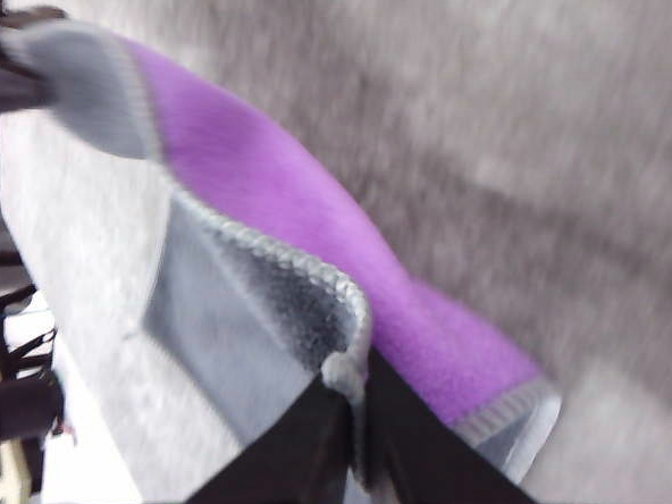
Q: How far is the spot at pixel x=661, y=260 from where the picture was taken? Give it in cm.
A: Its depth is about 11.6 centimetres.
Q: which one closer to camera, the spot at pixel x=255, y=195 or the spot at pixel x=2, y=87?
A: The closer one is the spot at pixel x=255, y=195.
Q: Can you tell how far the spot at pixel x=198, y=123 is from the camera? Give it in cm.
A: About 18.9 centimetres from the camera.
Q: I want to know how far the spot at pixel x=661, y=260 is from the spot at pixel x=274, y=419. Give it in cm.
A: About 17.5 centimetres apart.
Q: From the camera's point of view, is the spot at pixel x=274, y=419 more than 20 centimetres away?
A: Yes
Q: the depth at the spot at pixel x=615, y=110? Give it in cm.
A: That's 12.2 centimetres.
